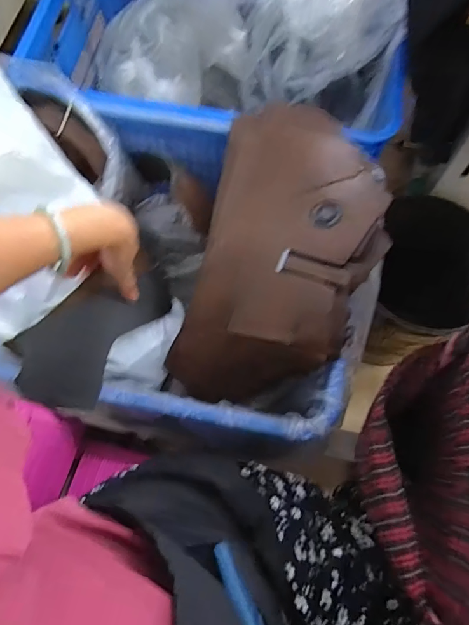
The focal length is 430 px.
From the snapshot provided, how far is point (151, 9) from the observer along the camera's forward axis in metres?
0.73

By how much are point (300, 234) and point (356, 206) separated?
0.07 metres

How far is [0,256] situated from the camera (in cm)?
32.1

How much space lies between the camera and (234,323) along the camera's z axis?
0.50 m

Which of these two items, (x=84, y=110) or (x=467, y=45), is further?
(x=467, y=45)

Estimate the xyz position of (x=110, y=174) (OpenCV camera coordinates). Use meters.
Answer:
(-0.174, -0.193, 0.602)

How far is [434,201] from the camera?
880 millimetres

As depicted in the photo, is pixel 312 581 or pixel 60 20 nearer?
pixel 312 581

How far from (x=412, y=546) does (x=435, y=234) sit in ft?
2.27

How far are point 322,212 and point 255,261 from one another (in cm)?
9.6

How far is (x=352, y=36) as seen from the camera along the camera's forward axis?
66.6 centimetres

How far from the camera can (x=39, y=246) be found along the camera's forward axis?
1.146 ft

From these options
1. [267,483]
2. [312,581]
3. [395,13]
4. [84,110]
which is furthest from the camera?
[395,13]

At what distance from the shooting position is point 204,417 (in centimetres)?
48.0

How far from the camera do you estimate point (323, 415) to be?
47.3cm

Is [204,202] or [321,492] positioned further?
[204,202]

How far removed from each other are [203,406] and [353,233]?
258mm

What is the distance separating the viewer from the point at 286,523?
0.43 meters

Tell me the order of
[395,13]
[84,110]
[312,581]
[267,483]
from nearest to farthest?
1. [312,581]
2. [267,483]
3. [84,110]
4. [395,13]

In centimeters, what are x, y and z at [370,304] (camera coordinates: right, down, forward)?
(20.2, -1.2, 63.4)

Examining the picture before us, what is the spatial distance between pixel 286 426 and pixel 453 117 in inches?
25.57

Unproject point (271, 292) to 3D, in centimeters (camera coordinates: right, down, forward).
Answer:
(4.2, -2.3, 49.4)

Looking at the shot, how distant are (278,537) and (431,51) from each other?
77.4 centimetres
